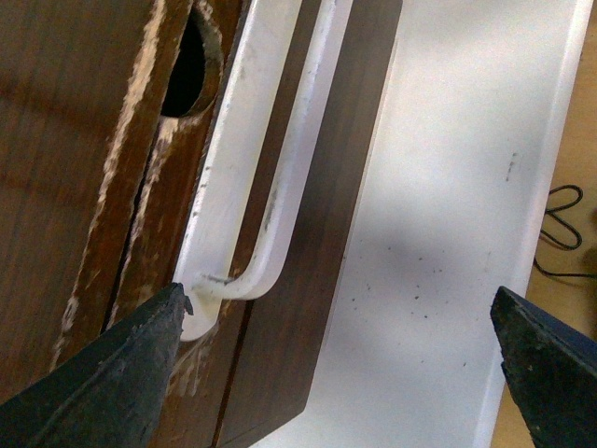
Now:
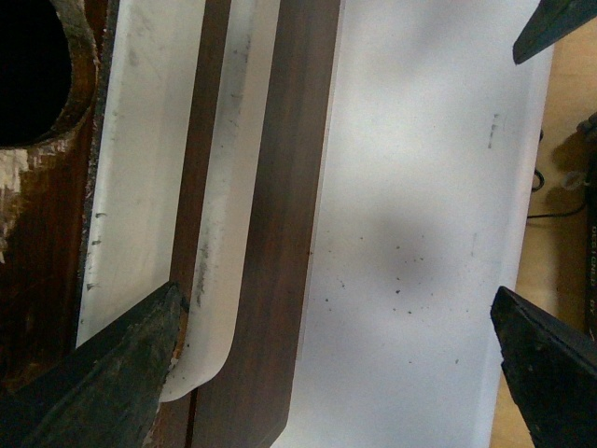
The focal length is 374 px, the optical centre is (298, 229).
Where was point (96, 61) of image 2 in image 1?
[221, 73]
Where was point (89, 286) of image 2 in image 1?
[194, 213]
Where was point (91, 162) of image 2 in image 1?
[208, 135]
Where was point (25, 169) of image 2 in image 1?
[175, 130]
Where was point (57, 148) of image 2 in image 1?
[192, 122]
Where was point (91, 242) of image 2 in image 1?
[201, 184]
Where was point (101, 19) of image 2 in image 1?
[228, 48]
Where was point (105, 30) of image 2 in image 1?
[229, 55]
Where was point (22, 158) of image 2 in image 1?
[175, 123]
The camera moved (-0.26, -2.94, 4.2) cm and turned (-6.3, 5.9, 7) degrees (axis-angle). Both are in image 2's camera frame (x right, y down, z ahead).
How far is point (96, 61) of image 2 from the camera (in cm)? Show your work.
Match in image 1: (221, 73)
Lens distortion: small
Corrected for the turn = (221, 73) rotated by (6.3, -5.9, -7) degrees = (152, 31)
Shift in x = 152 − 96 = 56 px
Pixels from centre = 152 − 298 = -146 px
Depth = (focal length × move right − pixels from centre × move ahead) ÷ shift = (374 × (-0.26) − (-146) × 4.2) ÷ 56 = (-97.24 − (-613.2)) ÷ 56 = 515.96 ÷ 56 = 9.2 cm
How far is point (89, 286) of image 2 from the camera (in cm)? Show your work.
Match in image 1: (194, 213)
Lens distortion: small
Corrected for the turn = (194, 213) rotated by (6.3, -5.9, -7) degrees = (146, 186)
Shift in y = 186 − 286 = -100 px
Pixels from centre = 186 − 229 = -43 px
Depth = (focal length × move down − pixels from centre × move ahead) ÷ shift = (374 × (-2.94) − (-43) × 4.2) ÷ (-100) = (-1099.56 − (-180.6)) ÷ (-100) = -918.96 ÷ (-100) = 9.2 cm
